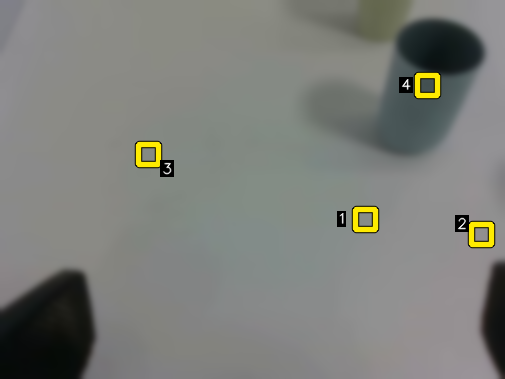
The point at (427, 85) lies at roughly 383 mm from the camera.
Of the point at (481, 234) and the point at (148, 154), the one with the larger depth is the point at (148, 154).
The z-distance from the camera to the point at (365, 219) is 405 mm.
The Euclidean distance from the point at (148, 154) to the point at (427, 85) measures 253 mm.
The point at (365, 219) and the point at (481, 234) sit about 92 mm from each other.
